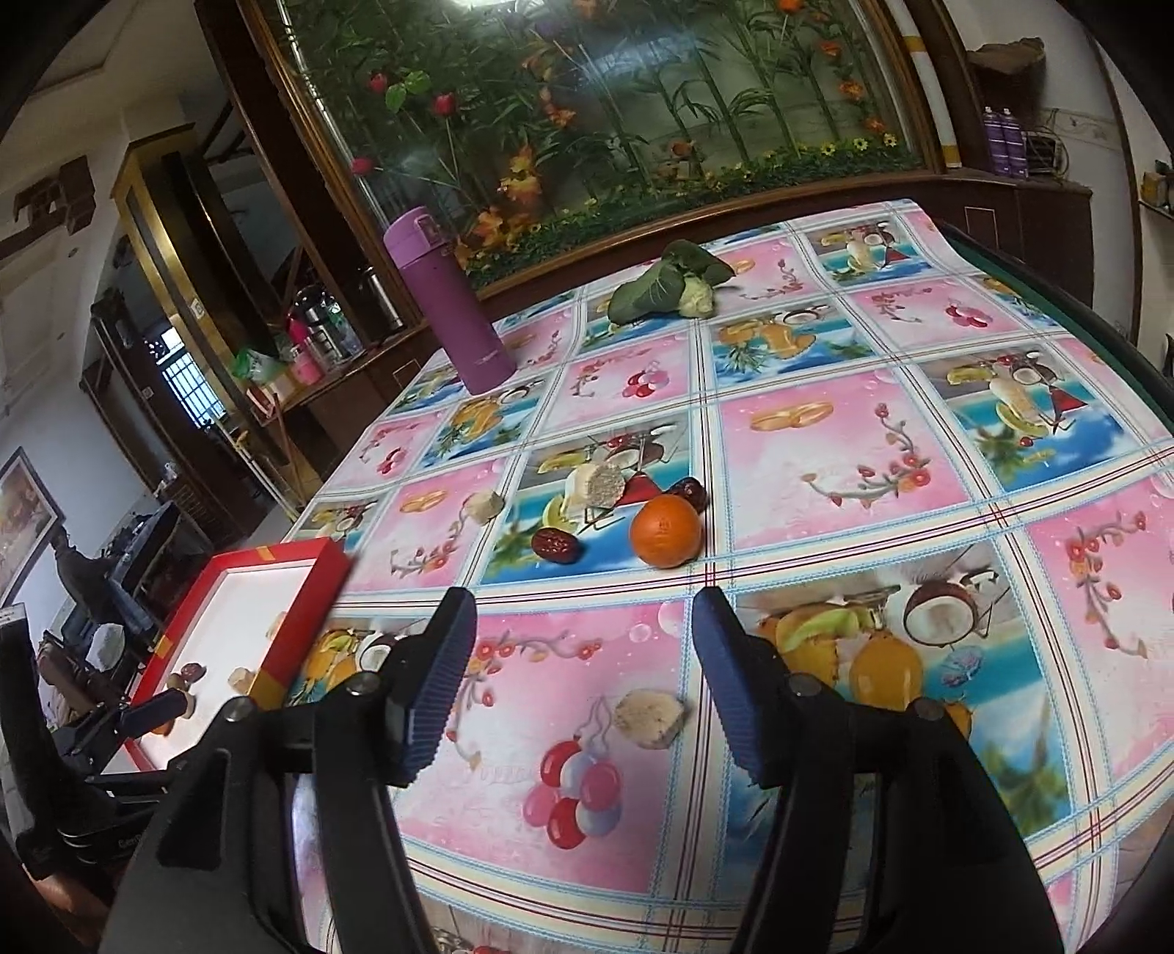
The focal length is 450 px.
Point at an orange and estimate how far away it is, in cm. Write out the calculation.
Position in the image: (666, 531)
Edge pixels: (632, 548), (698, 515)
Size in the image = √((698 - 632)² + (548 - 515)²) = 74 px
Physical size ≈ 3.2 cm
Distance = focal length × physical size / size in the image = 450 × 3.2 / 74 = 19.5 cm
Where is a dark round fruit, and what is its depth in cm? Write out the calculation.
Position in the image: (552, 544)
Edge pixels: (532, 538), (580, 554)
Size in the image = √((580 - 532)² + (554 - 538)²) = 51 px
Physical size ≈ 2.8 cm
Distance = focal length × physical size / size in the image = 450 × 2.8 / 51 = 24.7 cm
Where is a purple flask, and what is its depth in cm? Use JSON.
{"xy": [417, 246], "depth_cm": 39.4}
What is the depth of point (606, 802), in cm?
13.2
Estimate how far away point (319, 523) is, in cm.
41.7
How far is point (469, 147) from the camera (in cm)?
106.9
